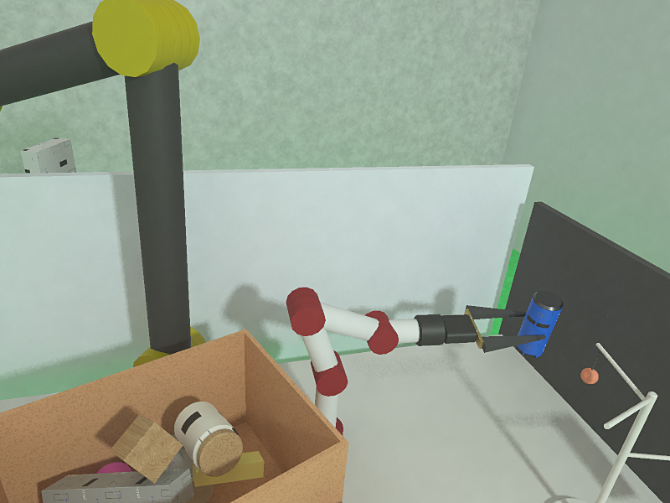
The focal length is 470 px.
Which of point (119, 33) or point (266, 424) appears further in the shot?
point (266, 424)

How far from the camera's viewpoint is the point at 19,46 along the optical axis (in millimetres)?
693

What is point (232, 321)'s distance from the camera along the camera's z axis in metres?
1.096

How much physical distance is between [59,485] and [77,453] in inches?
2.44

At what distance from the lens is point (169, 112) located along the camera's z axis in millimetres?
693

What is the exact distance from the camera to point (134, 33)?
61.4 cm

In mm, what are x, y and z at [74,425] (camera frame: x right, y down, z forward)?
(-391, 261, 713)

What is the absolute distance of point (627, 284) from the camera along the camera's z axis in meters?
0.884

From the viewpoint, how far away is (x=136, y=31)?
0.613m

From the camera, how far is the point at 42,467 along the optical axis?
2.324 feet

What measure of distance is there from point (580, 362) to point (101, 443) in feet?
3.053

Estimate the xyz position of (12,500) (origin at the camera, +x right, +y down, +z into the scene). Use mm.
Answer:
(-477, 368, 701)

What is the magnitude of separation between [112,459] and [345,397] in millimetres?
457

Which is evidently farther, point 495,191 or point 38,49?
point 495,191

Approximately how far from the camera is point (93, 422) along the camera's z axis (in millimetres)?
730

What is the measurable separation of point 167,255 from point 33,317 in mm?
395

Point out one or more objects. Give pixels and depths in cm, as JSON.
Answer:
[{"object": "jar", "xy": [208, 438], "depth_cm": 66.9}, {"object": "block", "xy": [146, 448], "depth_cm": 62.3}, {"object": "ball", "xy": [590, 375], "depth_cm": 75.0}, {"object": "can", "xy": [539, 322], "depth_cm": 86.8}]

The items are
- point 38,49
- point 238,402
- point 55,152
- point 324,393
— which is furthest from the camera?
point 55,152
